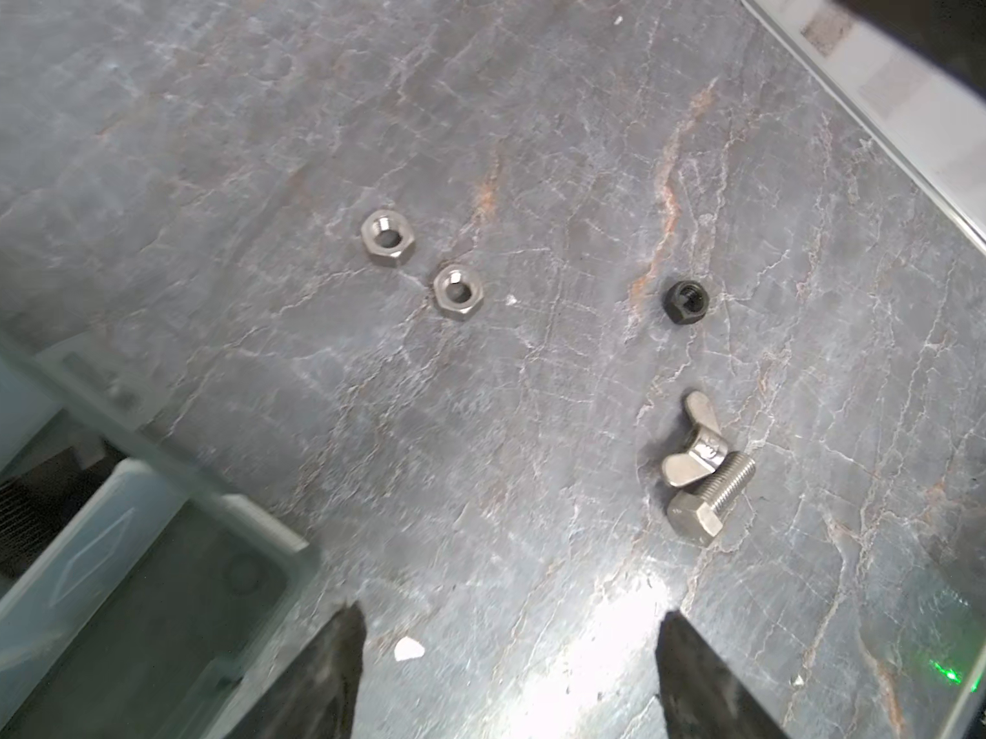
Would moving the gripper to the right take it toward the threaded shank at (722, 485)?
Yep
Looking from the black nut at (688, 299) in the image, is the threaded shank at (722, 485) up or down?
Down
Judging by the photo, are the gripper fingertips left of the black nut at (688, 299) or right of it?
Left
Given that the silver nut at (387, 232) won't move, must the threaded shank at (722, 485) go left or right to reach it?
Left
